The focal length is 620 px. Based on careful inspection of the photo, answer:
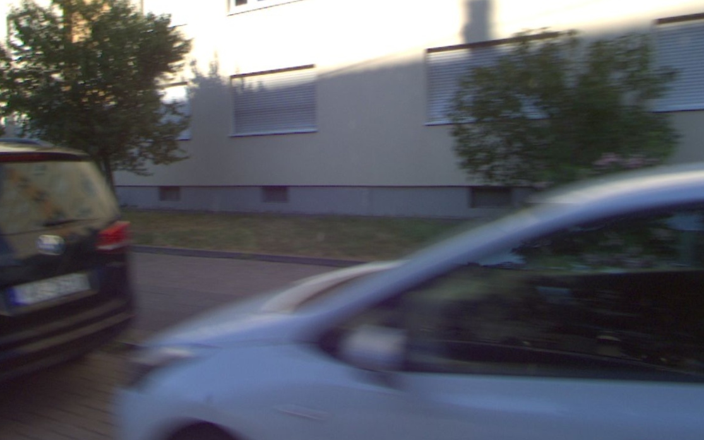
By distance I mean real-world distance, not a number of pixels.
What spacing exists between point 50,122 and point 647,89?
10.3 metres

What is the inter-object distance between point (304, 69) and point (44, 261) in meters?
10.4

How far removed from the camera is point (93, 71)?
11397 millimetres

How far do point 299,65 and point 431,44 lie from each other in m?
3.05

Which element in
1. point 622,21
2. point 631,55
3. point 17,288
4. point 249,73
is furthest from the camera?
point 249,73

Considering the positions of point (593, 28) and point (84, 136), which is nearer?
point (593, 28)

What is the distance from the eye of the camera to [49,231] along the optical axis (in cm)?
372

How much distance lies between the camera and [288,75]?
44.6 feet

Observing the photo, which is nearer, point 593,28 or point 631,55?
point 631,55

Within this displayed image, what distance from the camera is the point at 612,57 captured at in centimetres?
943

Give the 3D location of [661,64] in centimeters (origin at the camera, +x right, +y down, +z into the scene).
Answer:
(480, -236, 998)

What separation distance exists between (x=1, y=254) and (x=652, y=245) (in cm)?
328

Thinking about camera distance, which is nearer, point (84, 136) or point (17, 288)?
point (17, 288)

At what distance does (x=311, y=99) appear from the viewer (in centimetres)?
1333

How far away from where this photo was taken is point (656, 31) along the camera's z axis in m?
9.88

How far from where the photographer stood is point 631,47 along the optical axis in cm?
990

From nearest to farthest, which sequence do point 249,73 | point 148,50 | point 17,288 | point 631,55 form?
point 17,288 → point 631,55 → point 148,50 → point 249,73

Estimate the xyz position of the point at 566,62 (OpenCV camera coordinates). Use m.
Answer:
(3.31, -2.36, 9.82)

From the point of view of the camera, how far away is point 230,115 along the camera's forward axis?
14.4 meters

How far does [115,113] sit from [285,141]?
3.86 m

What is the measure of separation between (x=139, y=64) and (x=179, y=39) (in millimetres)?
1040

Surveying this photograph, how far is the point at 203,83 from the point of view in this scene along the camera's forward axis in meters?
14.7

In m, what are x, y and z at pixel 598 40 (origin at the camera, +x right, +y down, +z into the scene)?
(3.98, -2.83, 10.27)
